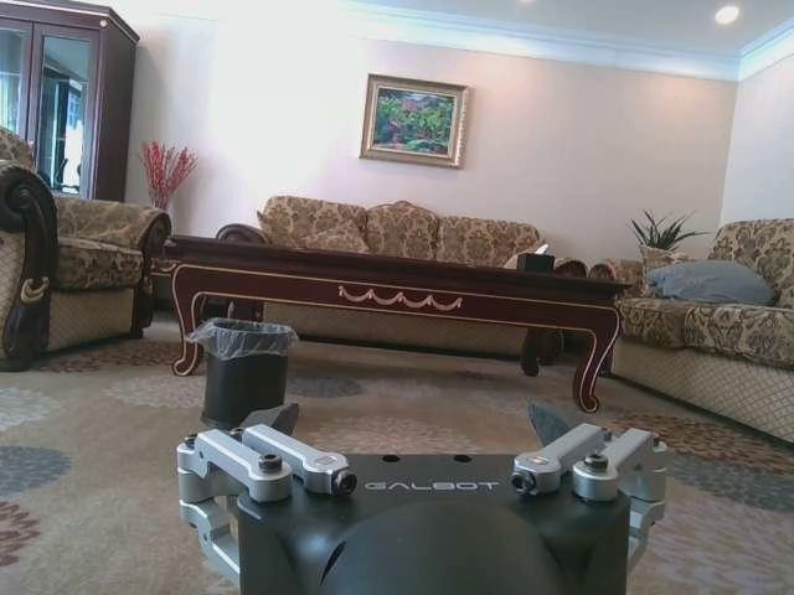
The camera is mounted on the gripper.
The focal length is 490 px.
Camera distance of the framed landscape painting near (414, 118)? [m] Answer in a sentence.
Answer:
Measured from the camera, the framed landscape painting near (414, 118) is 3.784 metres away.
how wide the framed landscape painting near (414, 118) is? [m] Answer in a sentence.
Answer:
The span of the framed landscape painting near (414, 118) from edge to edge is 0.775 metres.
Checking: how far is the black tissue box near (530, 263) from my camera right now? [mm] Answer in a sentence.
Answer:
The range from the camera to the black tissue box near (530, 263) is 1919 millimetres.
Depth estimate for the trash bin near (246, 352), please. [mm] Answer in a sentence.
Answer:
The trash bin near (246, 352) sits 1221 millimetres from the camera.
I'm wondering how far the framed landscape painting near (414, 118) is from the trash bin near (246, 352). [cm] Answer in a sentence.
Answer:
The real-world distance between the trash bin near (246, 352) and the framed landscape painting near (414, 118) is approximately 305.1 centimetres.
